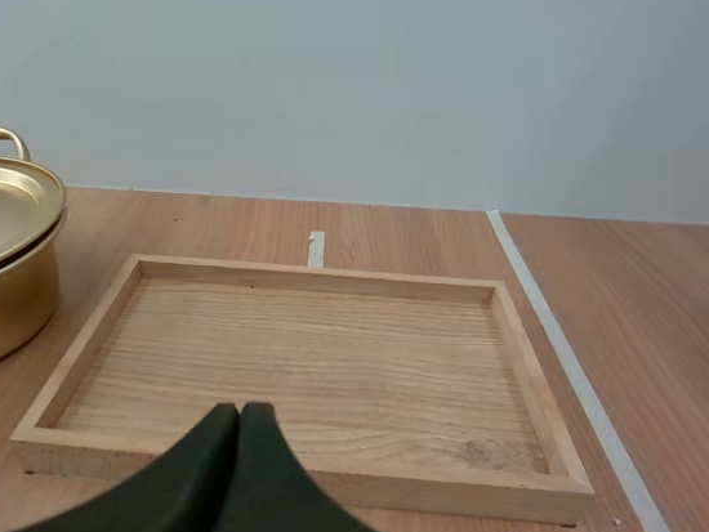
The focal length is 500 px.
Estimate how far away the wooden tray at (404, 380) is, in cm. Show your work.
True size: about 26.0 cm
Opposite edges: (60, 362), (555, 404)
Apparent size = sqrt((555 - 60)^2 + (404 - 362)^2) = 497 px
Distance from the camera = focal length * true size / apparent size = 500 * 26.0 / 497 = 26.2 cm
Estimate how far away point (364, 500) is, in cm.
22.9
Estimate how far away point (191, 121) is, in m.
0.447
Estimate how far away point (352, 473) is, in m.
0.221
